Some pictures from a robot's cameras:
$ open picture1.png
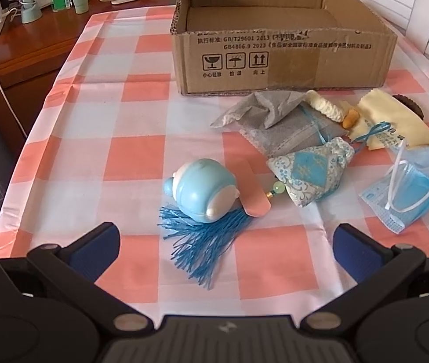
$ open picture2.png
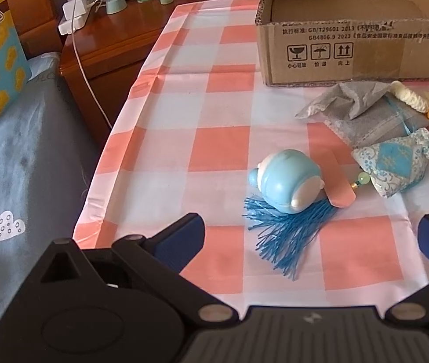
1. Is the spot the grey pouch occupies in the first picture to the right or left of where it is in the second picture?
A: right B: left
B
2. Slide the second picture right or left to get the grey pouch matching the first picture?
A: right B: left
B
